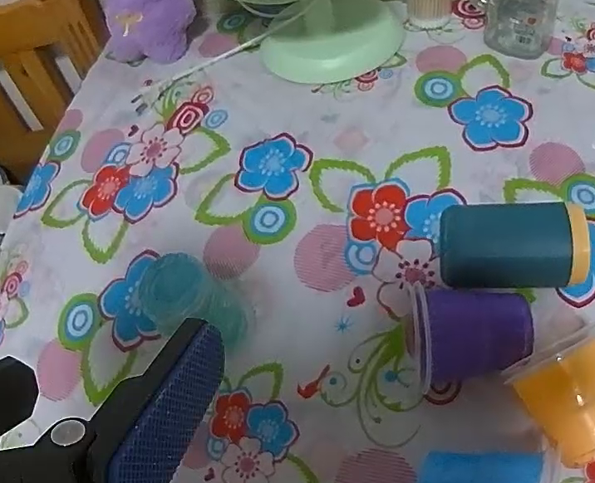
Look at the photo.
1. How far into the scene is pixel (x=532, y=288), counting from the camera, in cm? A rough figure will do.
37cm
2. Please verify whether the lens is less than 40cm from pixel (x=11, y=153). Answer yes or no.
no
3. How far off is pixel (x=410, y=451) from pixel (x=532, y=288), in cm? A rough figure will do.
16cm
